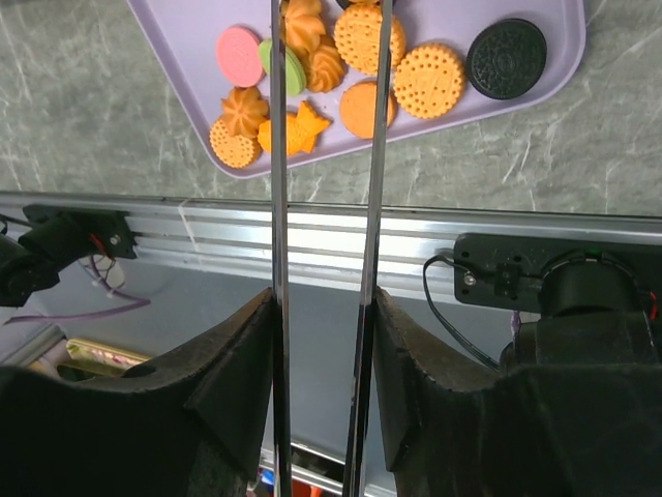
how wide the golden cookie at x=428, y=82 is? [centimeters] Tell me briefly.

The golden cookie at x=428, y=82: about 4.6 cm.

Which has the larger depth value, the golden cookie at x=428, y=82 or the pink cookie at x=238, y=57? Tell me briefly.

It's the pink cookie.

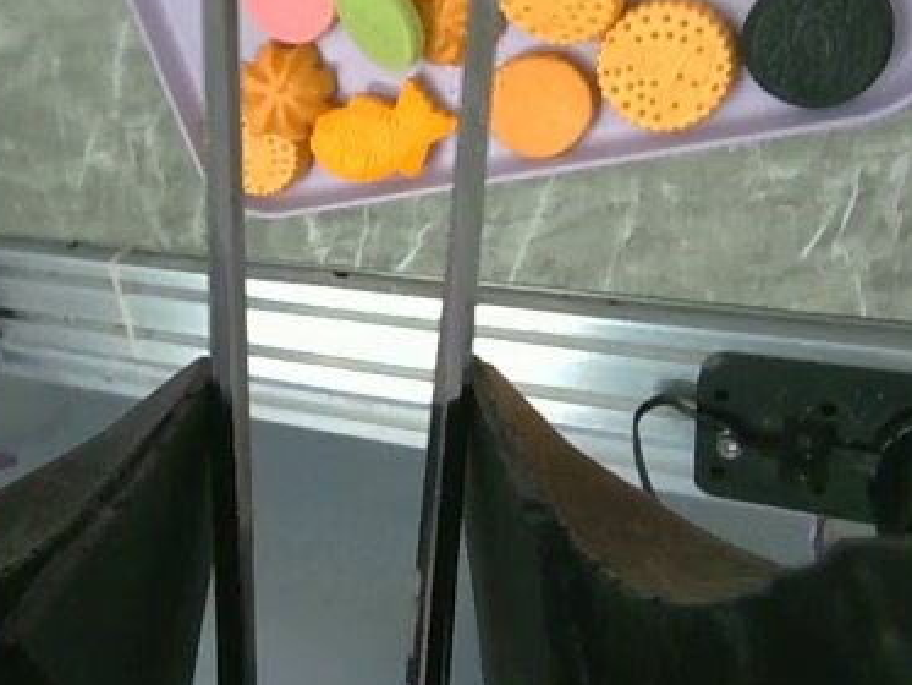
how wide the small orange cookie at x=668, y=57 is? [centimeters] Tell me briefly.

The small orange cookie at x=668, y=57: about 4.8 cm.

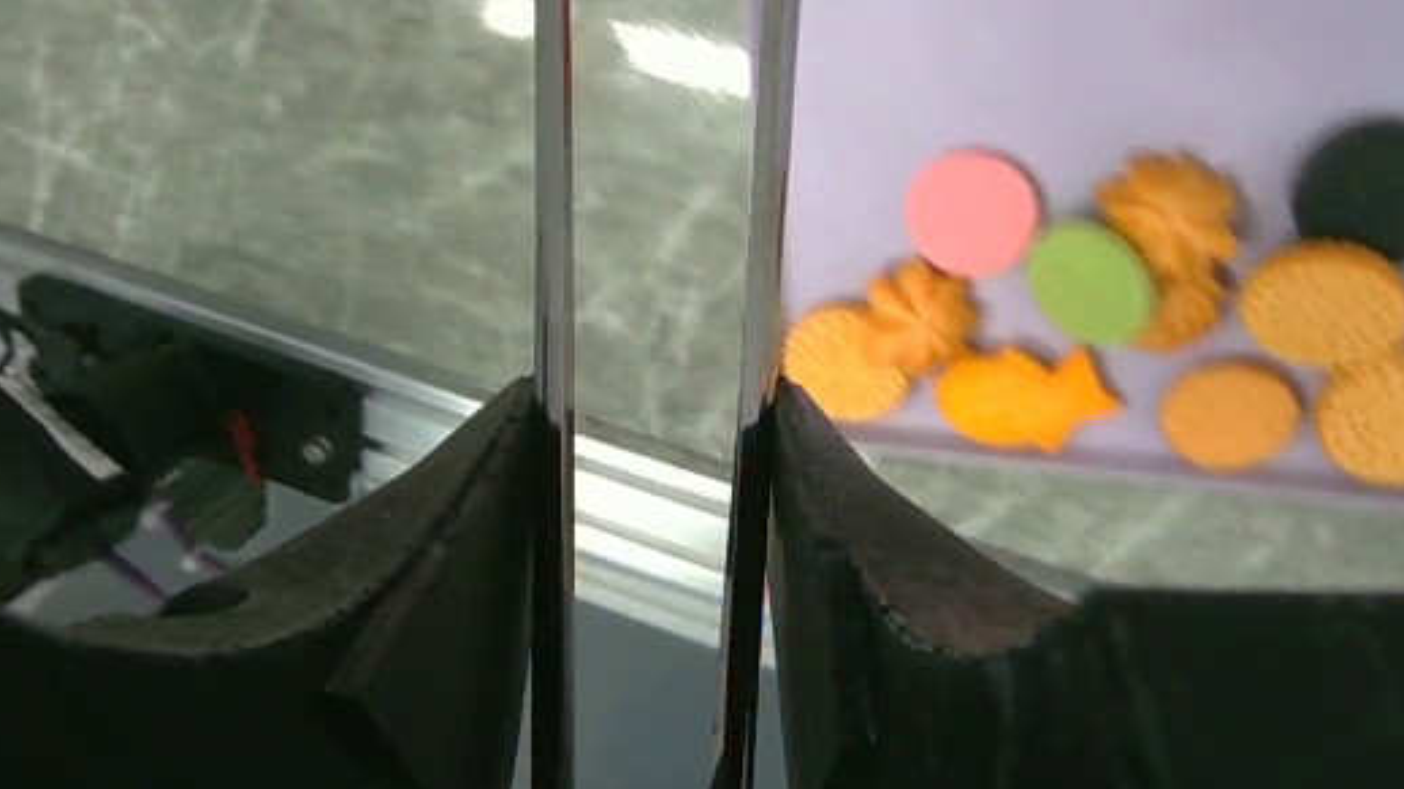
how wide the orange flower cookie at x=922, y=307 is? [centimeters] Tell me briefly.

The orange flower cookie at x=922, y=307: about 3.7 cm.

